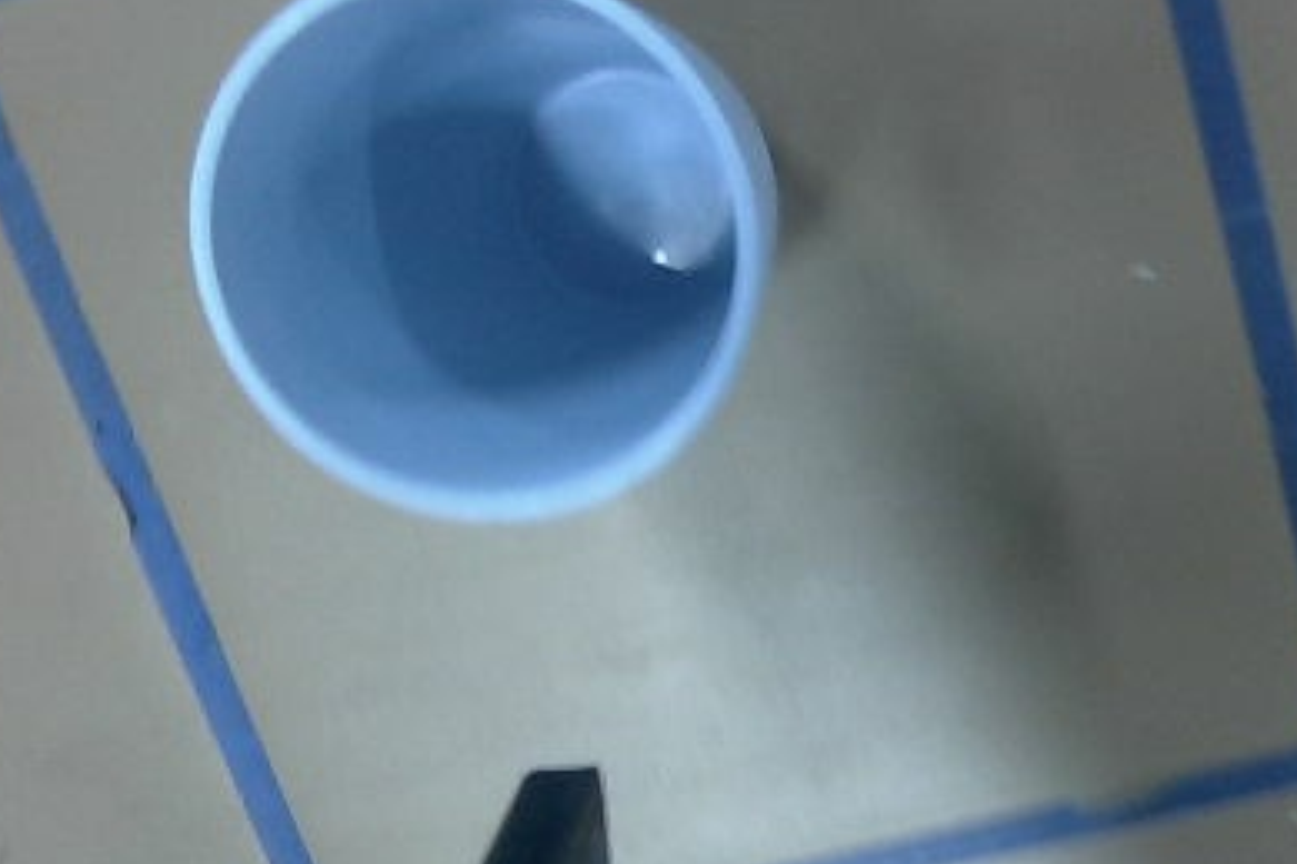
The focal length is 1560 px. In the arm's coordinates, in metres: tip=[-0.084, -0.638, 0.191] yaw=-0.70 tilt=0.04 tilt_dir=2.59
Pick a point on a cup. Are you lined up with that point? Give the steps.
Cup: at (481, 198)
Going straight down, the gripper lands at: (986, 457)
Offset right in the picture: about -0.097 m
Offset up in the picture: about 0.055 m
Picture right, in the arm's axes = (cos(yaw), sin(yaw)) = (cos(-0.70), sin(-0.70)) = (0.765, -0.644)
Picture up, in the arm's axes = (-sin(yaw), cos(yaw)) = (0.644, 0.765)
Move = offset right * picture right + offset up * picture up = -0.097 * (0.765, -0.644) + 0.055 * (0.644, 0.765) = (-0.039, 0.105) m
Goal = tip + move = (-0.084, -0.638) + (-0.039, 0.105) = (-0.123, -0.533) m
Distance to move = sqrt((-0.039)^2 + 0.105^2) = 0.112 m
Lined up (within 0.02 m)? 0.112 >= 0.02, so no
